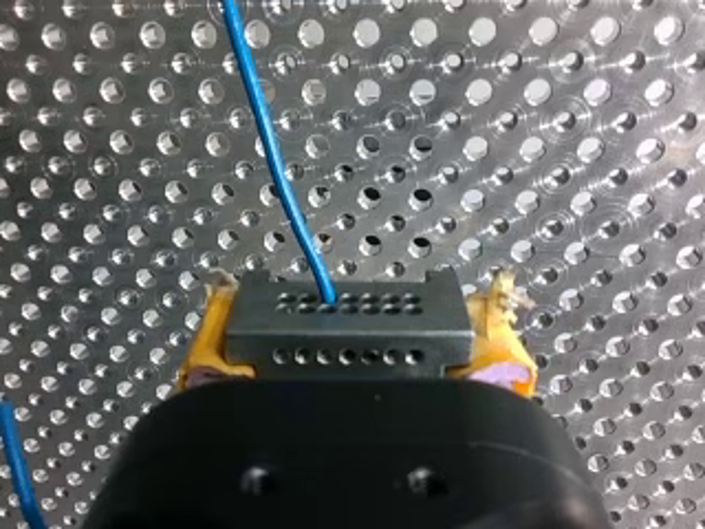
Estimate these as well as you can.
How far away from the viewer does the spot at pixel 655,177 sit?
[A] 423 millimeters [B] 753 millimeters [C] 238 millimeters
C
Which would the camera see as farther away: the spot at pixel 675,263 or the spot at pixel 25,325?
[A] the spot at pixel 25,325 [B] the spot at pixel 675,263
A
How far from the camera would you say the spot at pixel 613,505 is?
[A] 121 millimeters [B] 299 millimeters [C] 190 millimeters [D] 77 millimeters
B
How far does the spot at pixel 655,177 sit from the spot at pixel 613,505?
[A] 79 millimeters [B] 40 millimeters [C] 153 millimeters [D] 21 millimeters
C
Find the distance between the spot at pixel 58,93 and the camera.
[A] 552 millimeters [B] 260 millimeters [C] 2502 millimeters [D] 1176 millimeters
B
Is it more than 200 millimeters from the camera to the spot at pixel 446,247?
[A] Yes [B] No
A
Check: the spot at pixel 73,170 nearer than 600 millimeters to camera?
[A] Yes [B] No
A
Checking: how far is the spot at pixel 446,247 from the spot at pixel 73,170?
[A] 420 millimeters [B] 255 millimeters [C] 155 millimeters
C
